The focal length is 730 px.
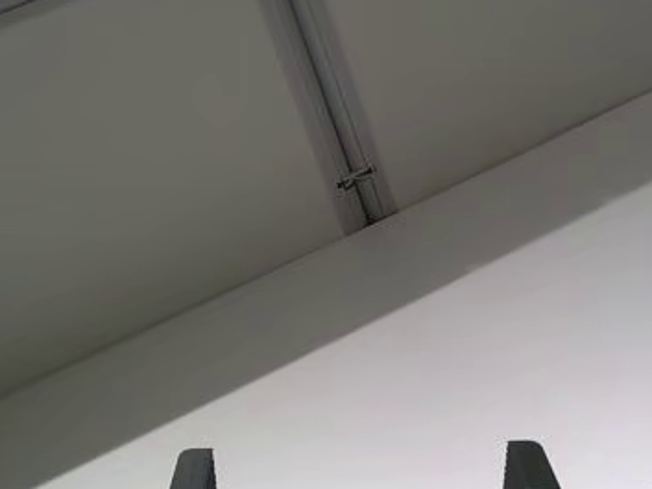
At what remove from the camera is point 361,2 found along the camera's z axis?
25.95 inches

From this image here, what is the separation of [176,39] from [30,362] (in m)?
0.33

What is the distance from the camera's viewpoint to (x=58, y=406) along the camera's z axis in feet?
2.04

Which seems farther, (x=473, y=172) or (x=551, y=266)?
(x=473, y=172)

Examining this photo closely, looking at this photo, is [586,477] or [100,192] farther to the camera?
[100,192]

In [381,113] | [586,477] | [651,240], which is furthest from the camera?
[381,113]

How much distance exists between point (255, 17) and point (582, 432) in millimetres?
436

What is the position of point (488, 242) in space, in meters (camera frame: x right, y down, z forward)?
(0.132, -0.001, 0.589)

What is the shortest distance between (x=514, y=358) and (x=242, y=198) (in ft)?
1.09

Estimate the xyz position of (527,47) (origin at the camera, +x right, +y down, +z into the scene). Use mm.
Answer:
(204, -200, 734)

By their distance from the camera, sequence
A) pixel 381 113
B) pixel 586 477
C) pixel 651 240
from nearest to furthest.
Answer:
pixel 586 477 < pixel 651 240 < pixel 381 113

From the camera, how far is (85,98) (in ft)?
2.02

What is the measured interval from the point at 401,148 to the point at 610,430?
40.6 cm

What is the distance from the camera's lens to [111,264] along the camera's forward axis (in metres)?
0.69

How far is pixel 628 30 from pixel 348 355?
495mm

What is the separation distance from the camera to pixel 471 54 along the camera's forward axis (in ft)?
2.35

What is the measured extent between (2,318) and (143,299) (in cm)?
12.8

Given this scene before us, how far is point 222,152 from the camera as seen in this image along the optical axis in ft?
2.22

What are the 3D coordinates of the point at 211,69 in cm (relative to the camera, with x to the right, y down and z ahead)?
(-10.1, -15.4, 64.2)

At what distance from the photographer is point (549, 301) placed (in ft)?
1.62

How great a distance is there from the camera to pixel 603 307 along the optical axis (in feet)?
1.53

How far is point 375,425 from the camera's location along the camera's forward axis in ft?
1.50
